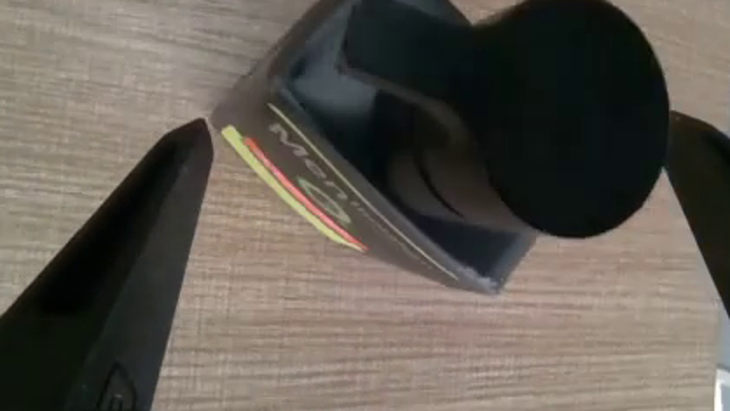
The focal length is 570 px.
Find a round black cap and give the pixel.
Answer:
[573, 139]

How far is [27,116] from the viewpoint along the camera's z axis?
0.163 m

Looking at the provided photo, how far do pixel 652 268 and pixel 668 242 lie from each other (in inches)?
0.60

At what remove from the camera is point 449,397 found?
8.44 inches

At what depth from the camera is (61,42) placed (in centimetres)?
16.5

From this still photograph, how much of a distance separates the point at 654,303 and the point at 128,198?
0.767 ft

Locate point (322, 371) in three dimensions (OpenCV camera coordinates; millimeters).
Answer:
(-14, 56, 197)

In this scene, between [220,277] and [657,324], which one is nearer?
[220,277]

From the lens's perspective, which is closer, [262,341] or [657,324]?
[262,341]

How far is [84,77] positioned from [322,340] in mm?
111

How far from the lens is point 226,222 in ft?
0.600

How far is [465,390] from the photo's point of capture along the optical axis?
217mm

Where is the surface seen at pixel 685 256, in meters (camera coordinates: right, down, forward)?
(0.148, 0.023, 0.257)

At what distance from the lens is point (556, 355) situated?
23.1 centimetres

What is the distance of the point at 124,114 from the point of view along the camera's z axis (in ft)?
0.564

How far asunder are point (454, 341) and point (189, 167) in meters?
0.139

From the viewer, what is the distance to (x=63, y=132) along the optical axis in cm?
16.7

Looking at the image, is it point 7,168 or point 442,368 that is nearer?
point 7,168
